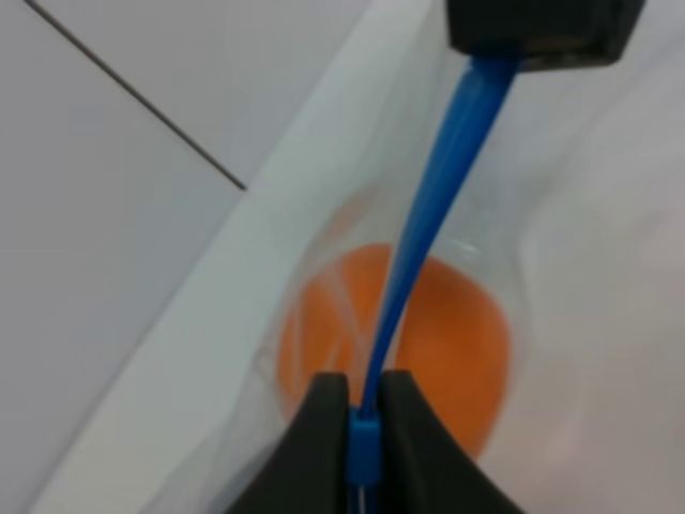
Q1. Is the camera more than 60 cm away from pixel column 574, row 379? Reply YES or NO.
A1. NO

Q2. Let me know the depth of pixel column 41, row 387.
A2. Somewhere near 50.9 cm.

Q3. How far away from the viewer does pixel column 608, row 101 sit?
A3. That's 40.5 cm.

Q4. Between pixel column 36, row 252 and pixel column 556, row 278, what's the distance?
A4. Roughly 37.0 cm.

Q5. From the camera's point of view, how much farther is pixel column 36, row 252 than pixel column 556, row 278?
A5. Looks like 14.1 cm.

Q6. In this picture, how far from the camera is pixel column 134, row 495?
A6. The depth is 45.7 cm.

Q7. I want to know how far pixel column 29, row 268 is from the camera.
A7. That's 48.6 cm.

